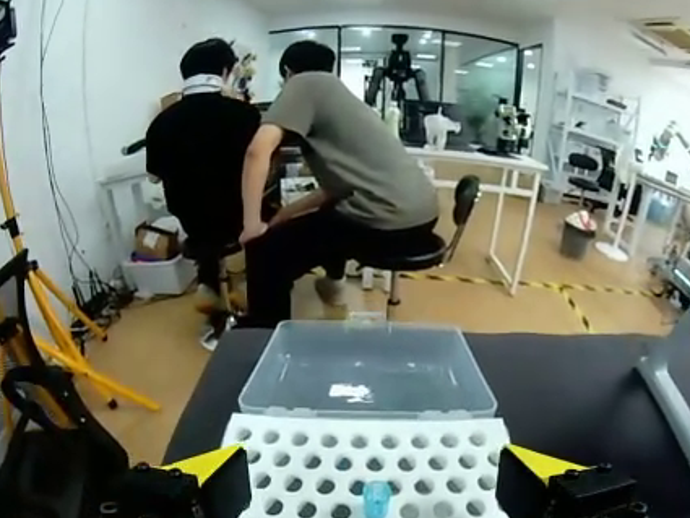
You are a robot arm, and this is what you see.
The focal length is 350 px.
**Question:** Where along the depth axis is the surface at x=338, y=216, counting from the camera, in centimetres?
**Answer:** 101.1

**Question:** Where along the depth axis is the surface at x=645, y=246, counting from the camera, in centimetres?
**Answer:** 259.6

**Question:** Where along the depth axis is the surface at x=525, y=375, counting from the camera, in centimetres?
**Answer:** 24.2

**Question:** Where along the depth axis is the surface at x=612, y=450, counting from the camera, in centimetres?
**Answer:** 16.5

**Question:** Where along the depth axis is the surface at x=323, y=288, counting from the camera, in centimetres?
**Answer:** 169.9

